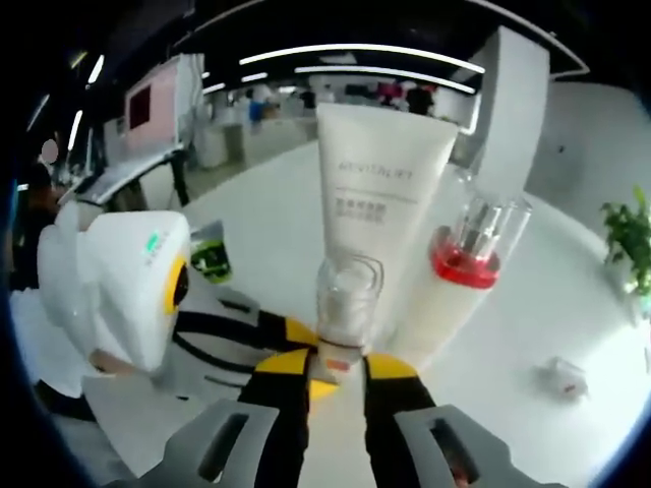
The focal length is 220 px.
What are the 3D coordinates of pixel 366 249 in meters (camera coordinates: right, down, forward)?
(0.014, -0.002, 0.105)

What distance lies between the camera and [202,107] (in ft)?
7.950

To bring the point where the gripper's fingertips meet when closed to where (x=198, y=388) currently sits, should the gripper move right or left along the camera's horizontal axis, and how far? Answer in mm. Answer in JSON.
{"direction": "left", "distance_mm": 91}

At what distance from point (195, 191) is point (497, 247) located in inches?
108.21

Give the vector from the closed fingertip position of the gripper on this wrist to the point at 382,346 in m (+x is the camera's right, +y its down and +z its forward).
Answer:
(0.030, 0.030, 0.058)

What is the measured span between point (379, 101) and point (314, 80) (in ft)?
4.138

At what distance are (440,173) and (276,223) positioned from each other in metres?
0.303

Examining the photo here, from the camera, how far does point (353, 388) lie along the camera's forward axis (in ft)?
0.510

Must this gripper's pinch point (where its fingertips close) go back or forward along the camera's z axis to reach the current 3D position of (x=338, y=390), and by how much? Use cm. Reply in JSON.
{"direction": "forward", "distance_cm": 2.6}

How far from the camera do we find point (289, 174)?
540 millimetres

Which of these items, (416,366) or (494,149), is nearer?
(416,366)

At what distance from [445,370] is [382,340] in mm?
70

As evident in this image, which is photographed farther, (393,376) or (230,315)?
(230,315)

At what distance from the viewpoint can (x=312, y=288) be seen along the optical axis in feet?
0.792

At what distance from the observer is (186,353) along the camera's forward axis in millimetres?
96

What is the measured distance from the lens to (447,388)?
15.1 centimetres

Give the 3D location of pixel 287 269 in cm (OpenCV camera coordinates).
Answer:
(-6.3, 1.9, 26.2)

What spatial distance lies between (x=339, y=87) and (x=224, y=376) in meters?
4.320

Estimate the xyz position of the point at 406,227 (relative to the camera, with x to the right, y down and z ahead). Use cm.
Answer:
(3.2, -1.3, 9.7)

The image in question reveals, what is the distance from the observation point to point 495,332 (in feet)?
0.633

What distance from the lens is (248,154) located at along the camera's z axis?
246.2 cm

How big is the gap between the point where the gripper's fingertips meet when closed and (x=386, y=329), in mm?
83

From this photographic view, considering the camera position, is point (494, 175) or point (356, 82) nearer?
point (494, 175)

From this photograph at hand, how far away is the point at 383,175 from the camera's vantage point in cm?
8.6

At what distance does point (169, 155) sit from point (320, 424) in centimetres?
56.5

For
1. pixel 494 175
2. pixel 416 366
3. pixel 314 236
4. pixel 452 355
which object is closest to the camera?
pixel 416 366

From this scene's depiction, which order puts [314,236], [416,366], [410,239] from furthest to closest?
[314,236] → [416,366] → [410,239]
